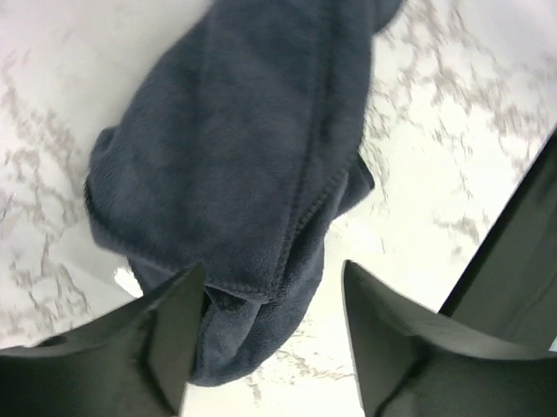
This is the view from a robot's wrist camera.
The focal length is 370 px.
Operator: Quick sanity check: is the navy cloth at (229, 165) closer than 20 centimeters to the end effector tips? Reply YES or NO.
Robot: YES.
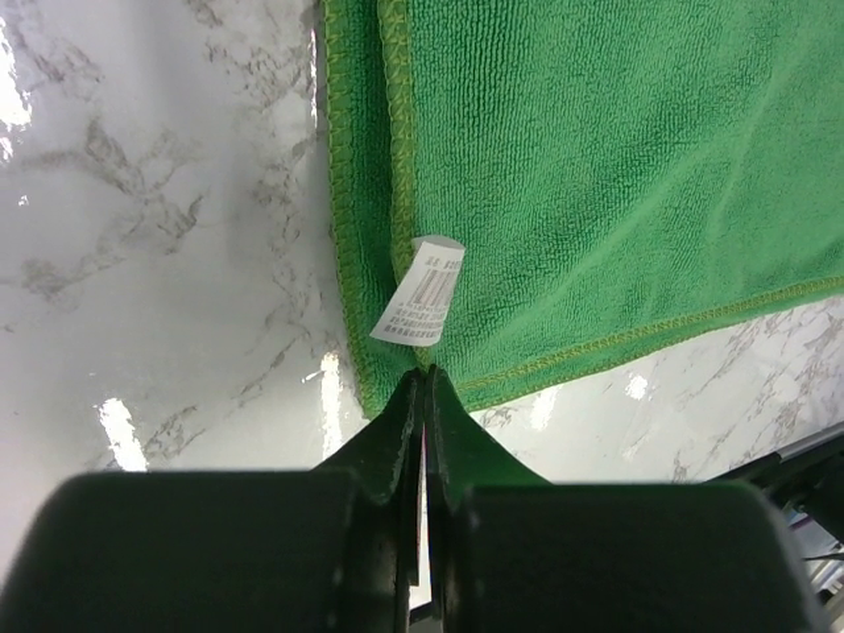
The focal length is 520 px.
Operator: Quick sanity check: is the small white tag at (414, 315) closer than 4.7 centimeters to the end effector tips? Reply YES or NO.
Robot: YES.
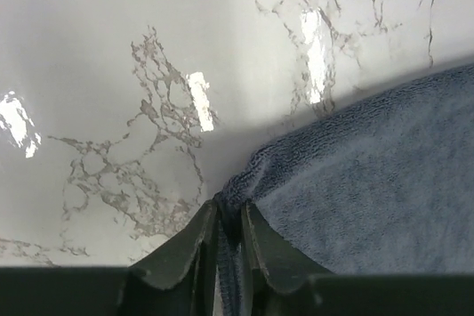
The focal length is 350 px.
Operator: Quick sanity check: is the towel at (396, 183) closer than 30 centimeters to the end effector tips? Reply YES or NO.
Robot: YES.
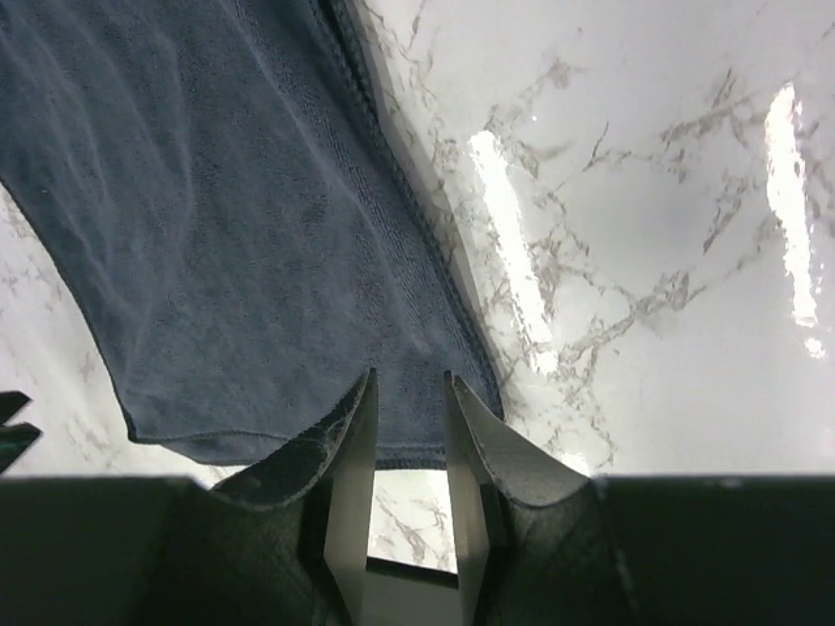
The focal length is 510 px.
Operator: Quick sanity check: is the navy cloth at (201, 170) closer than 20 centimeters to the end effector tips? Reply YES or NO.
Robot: YES.
